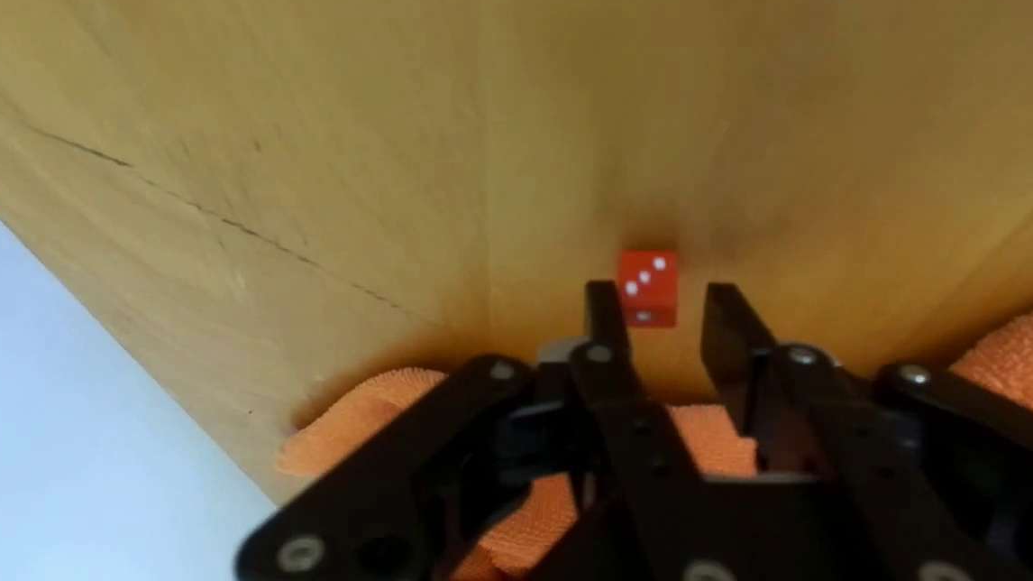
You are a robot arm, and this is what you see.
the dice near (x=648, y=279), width Approx. 1.5 cm.
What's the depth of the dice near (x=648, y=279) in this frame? Approx. 16.8 cm.
